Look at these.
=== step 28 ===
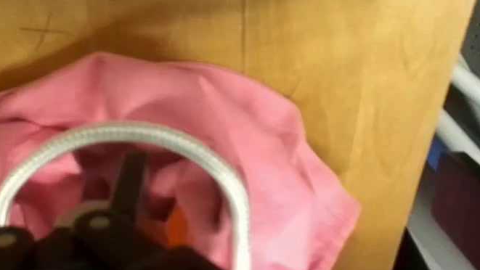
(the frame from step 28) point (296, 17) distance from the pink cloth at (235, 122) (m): 0.074
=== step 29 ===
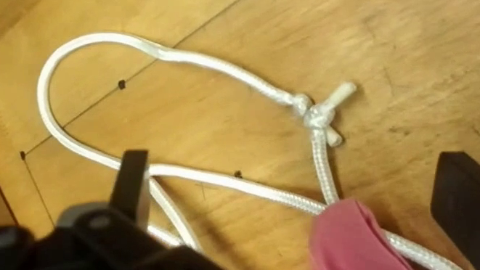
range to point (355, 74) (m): 0.241
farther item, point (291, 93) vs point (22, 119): point (22, 119)
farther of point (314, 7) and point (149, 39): point (149, 39)
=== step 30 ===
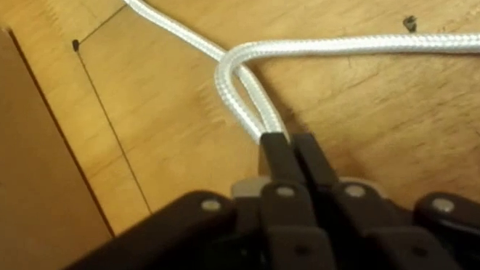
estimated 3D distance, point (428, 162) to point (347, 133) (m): 0.030
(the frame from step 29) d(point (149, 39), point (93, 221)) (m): 0.189
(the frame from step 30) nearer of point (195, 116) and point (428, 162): point (428, 162)
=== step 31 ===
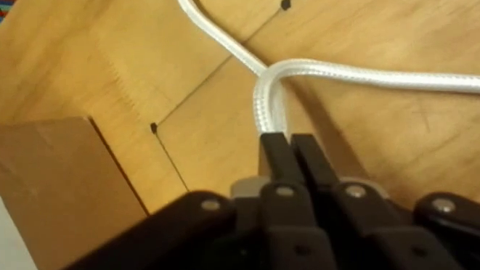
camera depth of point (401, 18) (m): 0.213
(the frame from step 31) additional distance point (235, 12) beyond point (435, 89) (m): 0.047
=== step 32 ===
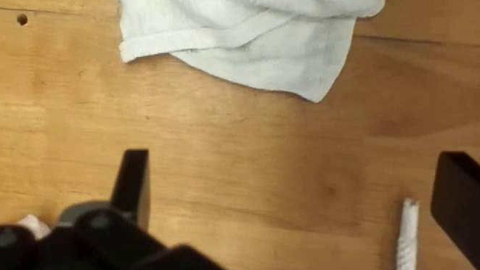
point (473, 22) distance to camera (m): 0.417
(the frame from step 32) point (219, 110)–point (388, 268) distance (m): 0.176
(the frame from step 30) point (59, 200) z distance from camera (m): 0.247
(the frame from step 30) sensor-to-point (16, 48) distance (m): 0.280
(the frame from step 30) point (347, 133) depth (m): 0.208
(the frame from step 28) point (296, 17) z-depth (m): 0.270
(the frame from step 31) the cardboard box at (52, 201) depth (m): 0.248
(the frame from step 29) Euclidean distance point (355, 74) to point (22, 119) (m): 0.219
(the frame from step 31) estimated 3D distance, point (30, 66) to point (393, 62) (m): 0.237
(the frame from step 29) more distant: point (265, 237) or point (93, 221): point (265, 237)
